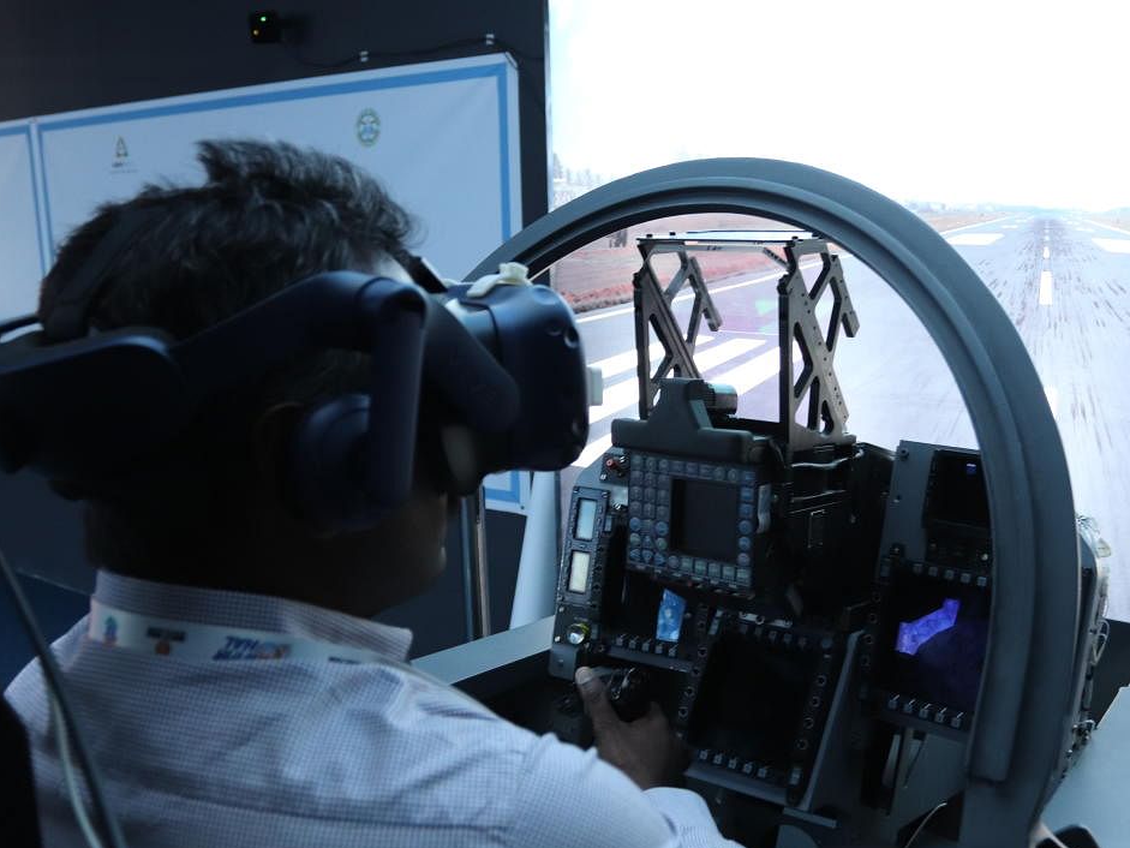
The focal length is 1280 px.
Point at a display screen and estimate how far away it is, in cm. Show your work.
Location: (749, 702)
Endpoints: (737, 757), (763, 644)
Size in pixels = √((763 - 737)² + (757 - 644)²) = 116 px
True size ≈ 12.5 cm
Depth = focal length · true size / size in pixels = 1280 · 12.5 / 116 = 137.9 cm
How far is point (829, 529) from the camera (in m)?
1.324
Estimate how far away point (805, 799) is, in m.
1.320
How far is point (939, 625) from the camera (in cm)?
131.1
